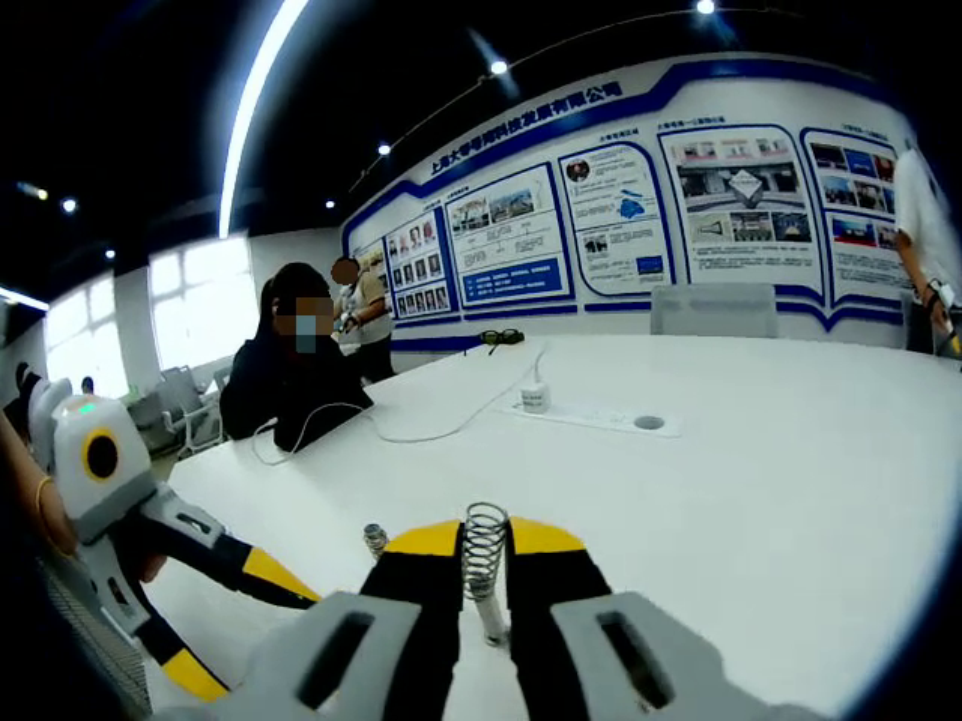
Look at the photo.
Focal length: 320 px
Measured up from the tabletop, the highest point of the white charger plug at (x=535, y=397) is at 4.2 cm.
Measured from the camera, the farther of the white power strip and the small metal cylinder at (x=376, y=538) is the white power strip.
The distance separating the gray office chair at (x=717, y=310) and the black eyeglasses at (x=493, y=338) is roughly 74.2 cm.
